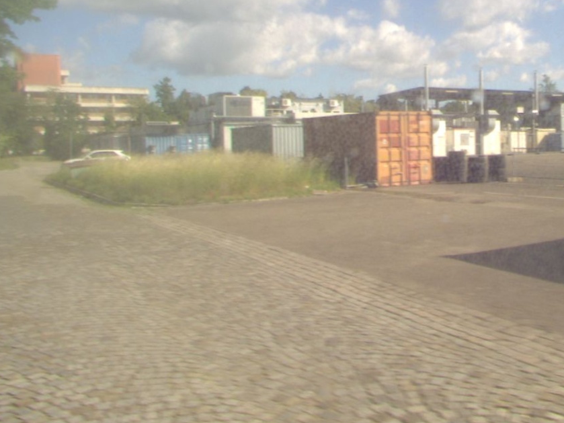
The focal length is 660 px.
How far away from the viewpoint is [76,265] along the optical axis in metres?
9.22

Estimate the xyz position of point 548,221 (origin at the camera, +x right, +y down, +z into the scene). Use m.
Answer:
(4.87, 0.22, 11.55)

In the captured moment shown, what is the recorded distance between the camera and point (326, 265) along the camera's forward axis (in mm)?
8779

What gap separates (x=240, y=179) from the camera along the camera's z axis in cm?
2076

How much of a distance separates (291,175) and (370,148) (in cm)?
324

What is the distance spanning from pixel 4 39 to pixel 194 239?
23564 millimetres

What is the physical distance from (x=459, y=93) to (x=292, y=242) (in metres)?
65.6

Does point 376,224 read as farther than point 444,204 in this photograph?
No

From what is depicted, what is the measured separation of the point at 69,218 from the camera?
16.3 m

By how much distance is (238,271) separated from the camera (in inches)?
333

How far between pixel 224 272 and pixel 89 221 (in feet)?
25.0

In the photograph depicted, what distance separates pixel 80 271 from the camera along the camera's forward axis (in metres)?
8.74

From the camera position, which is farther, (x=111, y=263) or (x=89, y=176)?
(x=89, y=176)

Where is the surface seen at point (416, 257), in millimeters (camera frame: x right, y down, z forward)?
(1822, 603, 8862)

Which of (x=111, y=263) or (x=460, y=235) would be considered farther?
(x=460, y=235)

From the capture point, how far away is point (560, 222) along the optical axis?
37.4ft

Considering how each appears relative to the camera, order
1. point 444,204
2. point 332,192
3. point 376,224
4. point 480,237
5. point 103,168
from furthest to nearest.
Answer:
point 103,168 → point 332,192 → point 444,204 → point 376,224 → point 480,237

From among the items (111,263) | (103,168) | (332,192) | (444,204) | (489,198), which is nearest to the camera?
(111,263)

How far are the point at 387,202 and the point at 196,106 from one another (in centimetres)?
4832

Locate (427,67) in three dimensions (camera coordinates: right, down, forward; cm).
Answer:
(1451, -1391, 6463)

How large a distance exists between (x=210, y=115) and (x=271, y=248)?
47641 mm

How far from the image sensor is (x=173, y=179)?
21359mm

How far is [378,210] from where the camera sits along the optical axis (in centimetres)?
1481
